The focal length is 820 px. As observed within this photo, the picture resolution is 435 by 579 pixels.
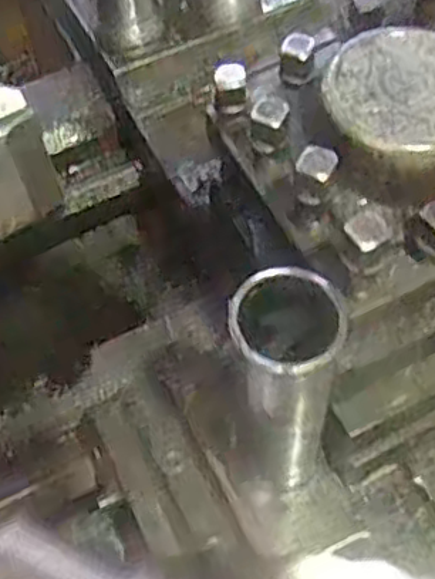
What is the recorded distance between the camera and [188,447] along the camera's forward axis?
0.536 m

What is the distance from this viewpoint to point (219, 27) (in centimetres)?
64.7

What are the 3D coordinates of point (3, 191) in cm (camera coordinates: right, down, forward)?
(-12.2, -5.6, 46.2)

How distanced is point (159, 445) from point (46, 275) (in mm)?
250

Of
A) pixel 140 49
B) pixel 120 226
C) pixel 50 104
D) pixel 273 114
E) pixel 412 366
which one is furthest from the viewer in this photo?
pixel 50 104

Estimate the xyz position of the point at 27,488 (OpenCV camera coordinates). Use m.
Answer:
(-0.124, 0.130, 0.547)

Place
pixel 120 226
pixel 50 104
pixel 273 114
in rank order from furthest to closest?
pixel 50 104 → pixel 120 226 → pixel 273 114

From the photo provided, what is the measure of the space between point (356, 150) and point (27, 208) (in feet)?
0.645

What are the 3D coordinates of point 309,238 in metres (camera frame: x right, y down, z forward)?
(0.045, -0.025, 0.405)

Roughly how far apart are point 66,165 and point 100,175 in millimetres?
29

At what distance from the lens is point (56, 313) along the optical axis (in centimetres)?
74.1

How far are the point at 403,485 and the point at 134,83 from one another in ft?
1.130

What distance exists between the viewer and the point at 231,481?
0.520m

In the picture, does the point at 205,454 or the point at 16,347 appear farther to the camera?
the point at 16,347

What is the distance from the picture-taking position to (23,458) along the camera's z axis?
21.98 inches

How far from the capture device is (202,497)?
20.48 inches

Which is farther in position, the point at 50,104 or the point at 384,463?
the point at 50,104

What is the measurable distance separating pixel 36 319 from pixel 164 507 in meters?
0.274

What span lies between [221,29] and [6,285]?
0.945 feet

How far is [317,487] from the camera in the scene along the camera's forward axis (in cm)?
51.7

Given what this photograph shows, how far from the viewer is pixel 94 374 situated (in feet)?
1.947

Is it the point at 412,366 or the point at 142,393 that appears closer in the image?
the point at 412,366

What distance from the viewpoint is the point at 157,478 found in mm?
524
